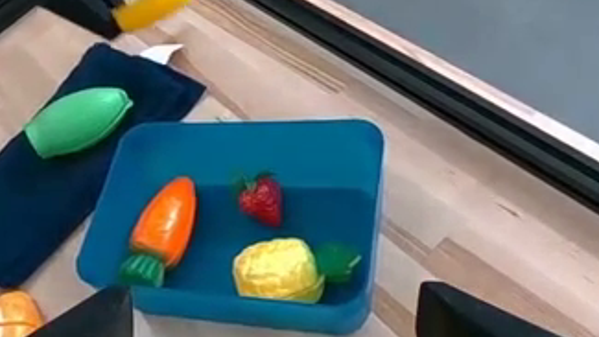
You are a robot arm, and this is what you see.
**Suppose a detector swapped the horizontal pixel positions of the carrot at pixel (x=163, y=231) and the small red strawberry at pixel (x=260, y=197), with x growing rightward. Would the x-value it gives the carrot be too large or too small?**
too large

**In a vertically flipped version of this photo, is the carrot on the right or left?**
left

